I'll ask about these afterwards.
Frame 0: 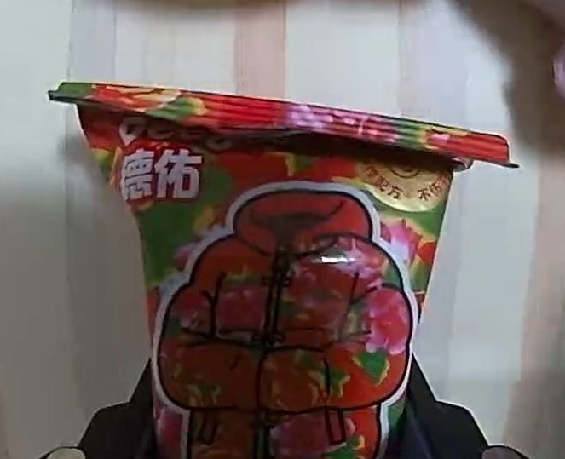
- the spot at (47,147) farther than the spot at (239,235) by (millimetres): 52
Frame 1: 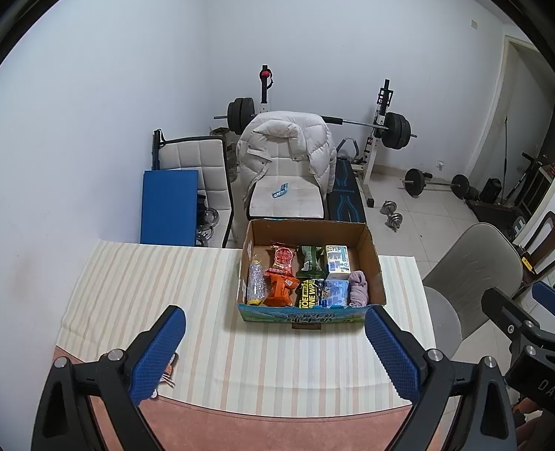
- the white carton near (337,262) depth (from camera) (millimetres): 559
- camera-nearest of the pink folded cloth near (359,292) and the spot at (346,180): pink folded cloth near (359,292)
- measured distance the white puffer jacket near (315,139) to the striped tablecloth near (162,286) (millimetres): 1047
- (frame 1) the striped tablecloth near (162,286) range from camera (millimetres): 555
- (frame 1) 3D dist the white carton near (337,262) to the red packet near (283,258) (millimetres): 137
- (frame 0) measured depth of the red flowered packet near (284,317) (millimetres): 82
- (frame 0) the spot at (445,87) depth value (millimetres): 130
